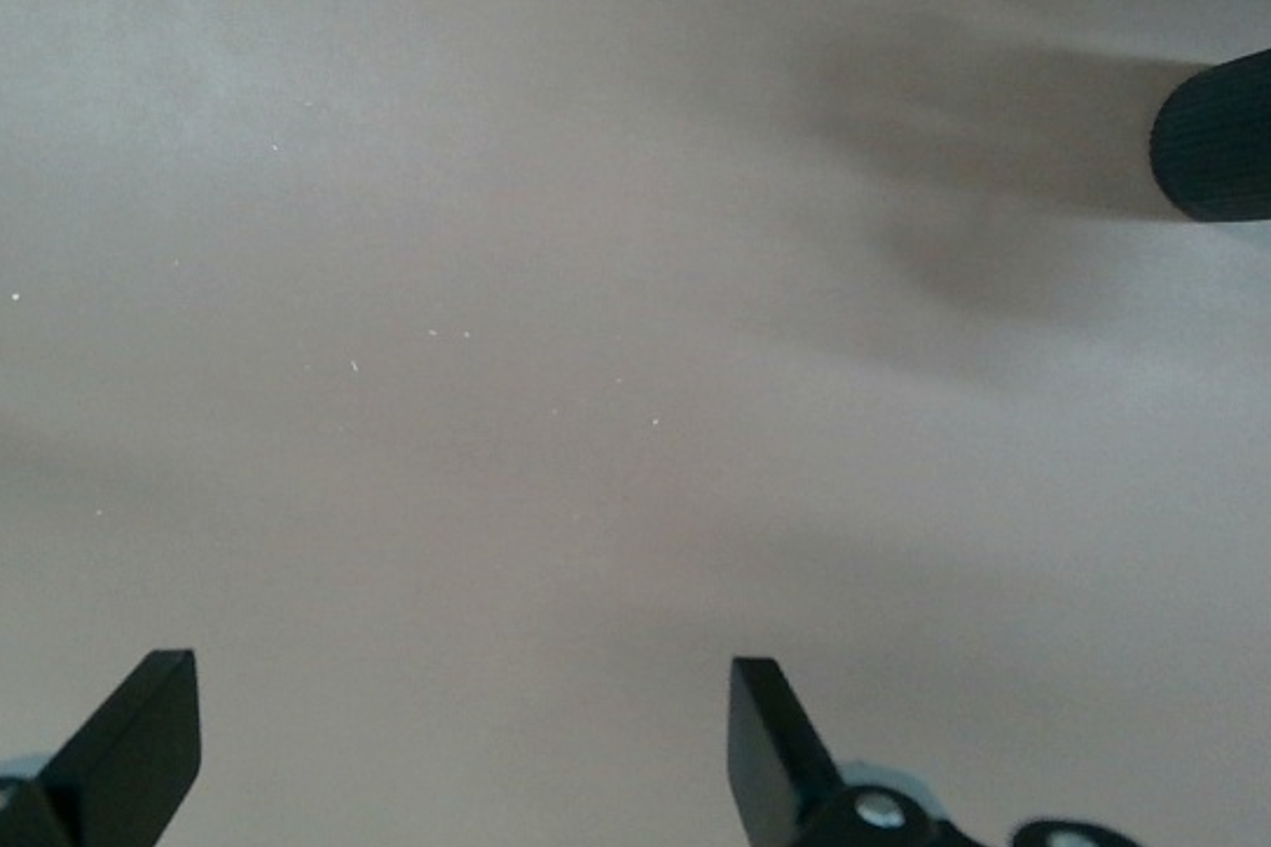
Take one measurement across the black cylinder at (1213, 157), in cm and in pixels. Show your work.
Physical span ~ 8.6 cm
Edge pixels: (1213, 69), (1213, 221)
Apparent span = 221 - 69 = 152 px
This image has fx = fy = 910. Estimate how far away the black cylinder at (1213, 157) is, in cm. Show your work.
Distance from the camera = focal length * physical span / apparent span = 910 * 8.6 / 152 = 51.5 cm
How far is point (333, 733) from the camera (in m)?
0.597
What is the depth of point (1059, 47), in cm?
54.5
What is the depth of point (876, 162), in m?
0.554
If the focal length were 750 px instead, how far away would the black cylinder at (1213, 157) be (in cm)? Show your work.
Distance from the camera = focal length * physical span / apparent span = 750 * 8.6 / 152 = 42.4 cm
